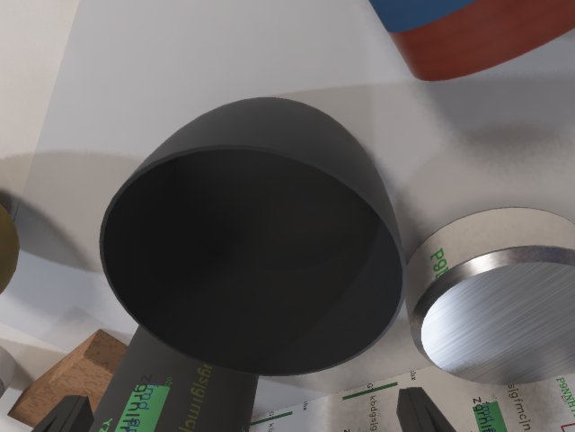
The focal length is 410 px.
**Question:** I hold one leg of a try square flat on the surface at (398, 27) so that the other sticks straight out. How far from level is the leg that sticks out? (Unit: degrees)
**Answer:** 24 degrees

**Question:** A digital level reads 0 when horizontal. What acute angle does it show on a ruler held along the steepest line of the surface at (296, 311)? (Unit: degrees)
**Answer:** 84 degrees

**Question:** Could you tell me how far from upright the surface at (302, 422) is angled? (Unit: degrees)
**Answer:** 0 degrees

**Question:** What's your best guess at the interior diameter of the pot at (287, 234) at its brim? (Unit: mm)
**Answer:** 101mm

